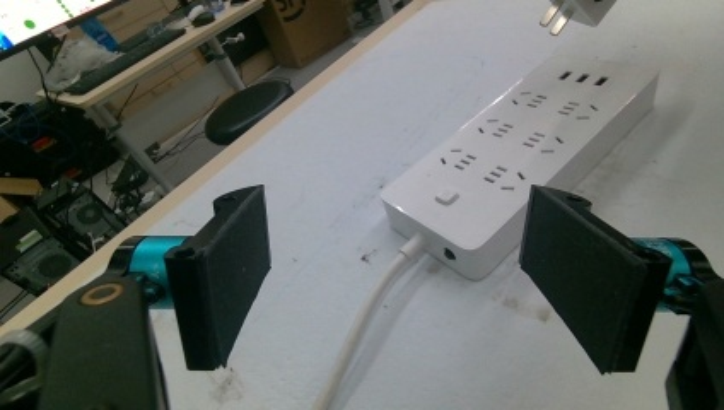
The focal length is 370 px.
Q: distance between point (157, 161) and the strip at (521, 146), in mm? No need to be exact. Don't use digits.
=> two thousand two hundred forty-eight millimetres
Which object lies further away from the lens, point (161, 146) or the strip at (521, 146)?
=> point (161, 146)
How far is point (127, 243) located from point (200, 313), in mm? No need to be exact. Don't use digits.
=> twenty-seven millimetres
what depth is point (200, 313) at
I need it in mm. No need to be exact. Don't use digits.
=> seventy-one millimetres
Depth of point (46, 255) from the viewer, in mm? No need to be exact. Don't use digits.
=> one thousand one hundred seventy-nine millimetres
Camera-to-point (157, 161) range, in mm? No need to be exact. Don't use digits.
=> two thousand ninety-six millimetres
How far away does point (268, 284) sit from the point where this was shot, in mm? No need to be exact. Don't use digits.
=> two hundred seventy-six millimetres
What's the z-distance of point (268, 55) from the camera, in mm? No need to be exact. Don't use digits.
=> two thousand six hundred four millimetres
